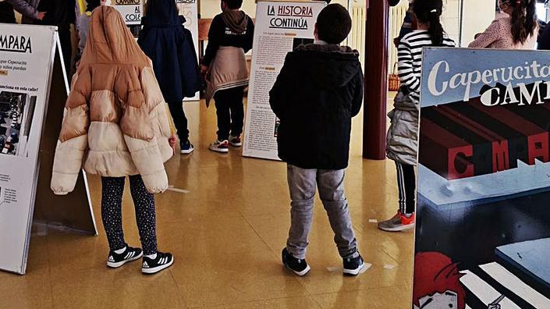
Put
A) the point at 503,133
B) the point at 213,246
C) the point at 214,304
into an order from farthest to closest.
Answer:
the point at 213,246
the point at 214,304
the point at 503,133

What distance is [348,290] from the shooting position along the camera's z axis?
14.2 feet

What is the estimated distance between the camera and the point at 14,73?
461 cm

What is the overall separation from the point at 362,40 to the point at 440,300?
8.59 metres

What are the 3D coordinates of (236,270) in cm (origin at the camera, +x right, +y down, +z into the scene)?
(-21, 63, 462)

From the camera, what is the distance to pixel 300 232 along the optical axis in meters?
4.46

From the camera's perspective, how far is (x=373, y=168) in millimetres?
6950

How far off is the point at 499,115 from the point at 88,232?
292 cm

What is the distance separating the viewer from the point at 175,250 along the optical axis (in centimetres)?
494

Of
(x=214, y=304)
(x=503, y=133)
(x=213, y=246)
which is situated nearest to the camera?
(x=503, y=133)

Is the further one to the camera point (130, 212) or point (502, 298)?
point (130, 212)

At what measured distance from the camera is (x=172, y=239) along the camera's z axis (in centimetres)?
515

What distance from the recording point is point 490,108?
320cm

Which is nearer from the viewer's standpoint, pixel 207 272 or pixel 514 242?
pixel 514 242

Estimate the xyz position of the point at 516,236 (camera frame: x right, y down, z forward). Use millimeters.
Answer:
(899, 304, 3198)

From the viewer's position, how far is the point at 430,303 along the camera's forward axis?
10.9ft

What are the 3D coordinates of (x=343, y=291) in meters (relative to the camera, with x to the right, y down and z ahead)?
(0.35, 0.69, 4.33)

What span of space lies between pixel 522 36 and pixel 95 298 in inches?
111

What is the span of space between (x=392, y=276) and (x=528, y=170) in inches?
60.4

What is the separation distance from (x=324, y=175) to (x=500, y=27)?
153 cm

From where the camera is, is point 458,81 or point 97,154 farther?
point 97,154

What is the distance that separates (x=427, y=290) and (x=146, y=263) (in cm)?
178

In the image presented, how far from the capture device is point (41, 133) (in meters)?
4.54
